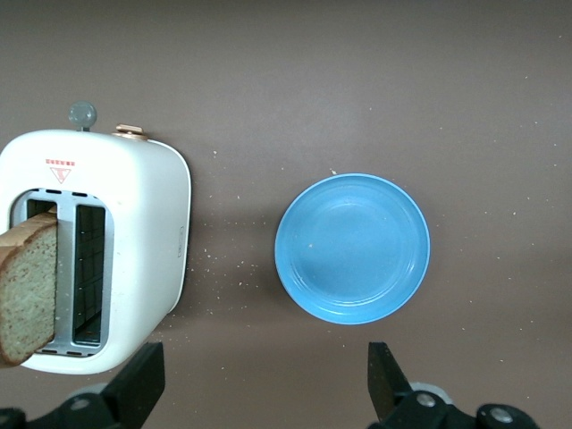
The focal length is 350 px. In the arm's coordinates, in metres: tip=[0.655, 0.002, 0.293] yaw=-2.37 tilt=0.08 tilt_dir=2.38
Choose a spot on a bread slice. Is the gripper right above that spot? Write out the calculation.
Bread slice: at (29, 246)
Spot straight below the gripper: (280, 230)
Offset right in the picture ≈ -0.188 m
Offset up in the picture ≈ 0.027 m (measured in the arm's xy plane; from this camera angle, the point appears below the landing spot)
Picture right, in the arm's axes = (cos(yaw), sin(yaw)) = (cos(-2.37), sin(-2.37)) = (-0.717, -0.697)
Picture up, in the arm's axes = (-sin(yaw), cos(yaw)) = (0.697, -0.717)
Move = offset right * picture right + offset up * picture up = -0.188 * (-0.717, -0.697) + 0.027 * (0.697, -0.717) = (0.154, 0.112) m
Goal = tip + move = (0.655, 0.002) + (0.154, 0.112) = (0.809, 0.114) m
Distance to move = sqrt(0.154^2 + 0.112^2) = 0.190 m
Lined up (within 0.02 m)? 0.190 >= 0.02, so no
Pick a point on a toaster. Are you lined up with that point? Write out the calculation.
Toaster: at (118, 187)
Spot straight below the gripper: (280, 230)
Offset right in the picture ≈ -0.131 m
Offset up in the picture ≈ 0.069 m
Picture right, in the arm's axes = (cos(yaw), sin(yaw)) = (cos(-2.37), sin(-2.37)) = (-0.717, -0.697)
Picture up, in the arm's axes = (-sin(yaw), cos(yaw)) = (0.697, -0.717)
Move = offset right * picture right + offset up * picture up = -0.131 * (-0.717, -0.697) + 0.069 * (0.697, -0.717) = (0.142, 0.042) m
Goal = tip + move = (0.655, 0.002) + (0.142, 0.042) = (0.797, 0.044) m
Distance to move = sqrt(0.142^2 + 0.042^2) = 0.148 m
Lined up (within 0.02 m)? 0.148 >= 0.02, so no
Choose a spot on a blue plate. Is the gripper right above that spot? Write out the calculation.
Blue plate: at (352, 245)
Spot straight below the gripper: (280, 230)
Offset right in the picture ≈ 0.095 m
Offset up in the picture ≈ -0.026 m
Picture right, in the arm's axes = (cos(yaw), sin(yaw)) = (cos(-2.37), sin(-2.37)) = (-0.717, -0.697)
Picture up, in the arm's axes = (-sin(yaw), cos(yaw)) = (0.697, -0.717)
Move = offset right * picture right + offset up * picture up = 0.095 * (-0.717, -0.697) + (-0.026) * (0.697, -0.717) = (-0.086, -0.048) m
Goal = tip + move = (0.655, 0.002) + (-0.086, -0.048) = (0.569, -0.046) m
Distance to move = sqrt((-0.086)^2 + (-0.048)^2) = 0.098 m
Lined up (within 0.02 m)? 0.098 >= 0.02, so no
